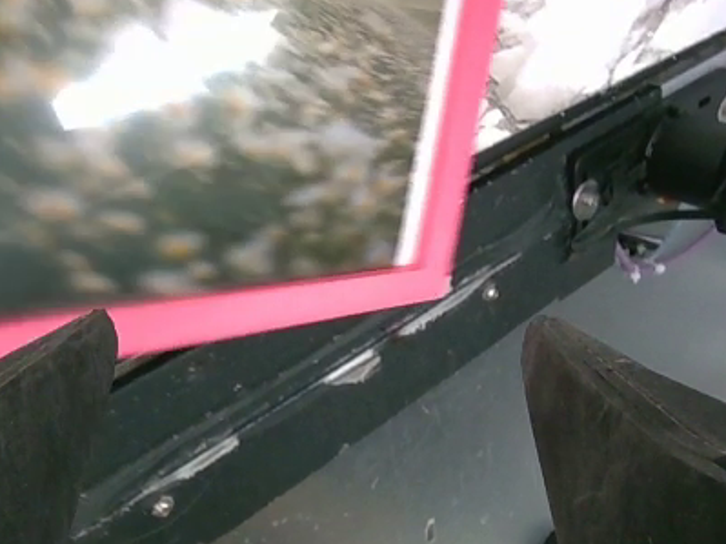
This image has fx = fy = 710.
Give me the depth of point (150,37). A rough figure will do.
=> 28 cm.
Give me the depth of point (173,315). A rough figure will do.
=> 33 cm.
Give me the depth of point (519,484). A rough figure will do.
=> 60 cm.
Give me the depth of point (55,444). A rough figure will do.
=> 12 cm.
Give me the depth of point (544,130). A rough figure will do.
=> 45 cm.
